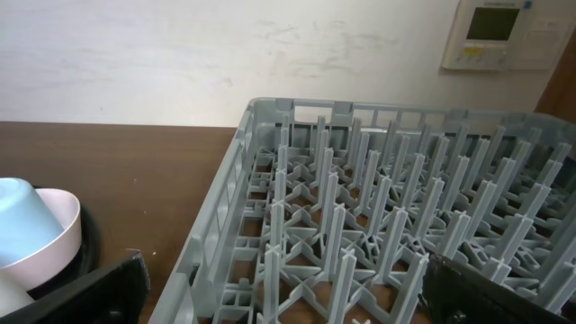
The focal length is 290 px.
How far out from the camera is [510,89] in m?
0.604

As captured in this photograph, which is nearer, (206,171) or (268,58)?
(206,171)

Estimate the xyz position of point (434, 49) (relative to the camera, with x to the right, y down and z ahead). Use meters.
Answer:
(0.287, -0.216, 0.559)

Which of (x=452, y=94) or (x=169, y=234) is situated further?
(x=452, y=94)

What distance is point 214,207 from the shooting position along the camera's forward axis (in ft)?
0.770

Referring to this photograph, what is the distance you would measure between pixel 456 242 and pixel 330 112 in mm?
309

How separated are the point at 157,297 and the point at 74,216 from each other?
0.132m

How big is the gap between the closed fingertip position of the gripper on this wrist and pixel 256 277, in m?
0.192

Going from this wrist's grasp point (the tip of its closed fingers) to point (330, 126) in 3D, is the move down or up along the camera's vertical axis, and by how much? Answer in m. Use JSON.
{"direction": "up", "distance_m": 0.093}

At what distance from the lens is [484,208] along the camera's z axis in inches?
12.81

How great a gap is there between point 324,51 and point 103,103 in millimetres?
457

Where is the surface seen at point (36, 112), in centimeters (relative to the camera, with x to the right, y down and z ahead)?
(-51.7, -10.0, 60.1)

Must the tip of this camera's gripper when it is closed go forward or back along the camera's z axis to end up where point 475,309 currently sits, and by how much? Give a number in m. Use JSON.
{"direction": "back", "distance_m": 0.024}

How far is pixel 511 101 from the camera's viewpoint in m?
0.618

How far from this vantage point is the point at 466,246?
0.319 m

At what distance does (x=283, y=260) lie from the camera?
289mm

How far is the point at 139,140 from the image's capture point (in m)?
0.555

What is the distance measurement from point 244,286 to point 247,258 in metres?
0.037

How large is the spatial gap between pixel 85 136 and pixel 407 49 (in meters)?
0.644

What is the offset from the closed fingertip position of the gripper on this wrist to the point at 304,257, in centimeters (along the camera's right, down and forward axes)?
(2.0, 6.6, 20.8)

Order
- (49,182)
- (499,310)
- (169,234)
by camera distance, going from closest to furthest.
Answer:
(499,310) < (169,234) < (49,182)

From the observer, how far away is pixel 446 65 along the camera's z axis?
0.570m

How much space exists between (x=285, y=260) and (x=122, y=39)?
505 millimetres

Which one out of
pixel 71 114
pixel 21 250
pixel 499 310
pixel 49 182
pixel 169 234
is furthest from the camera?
pixel 71 114

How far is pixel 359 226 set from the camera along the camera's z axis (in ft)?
1.139

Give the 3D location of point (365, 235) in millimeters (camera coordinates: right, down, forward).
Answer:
(89, 83, 324)
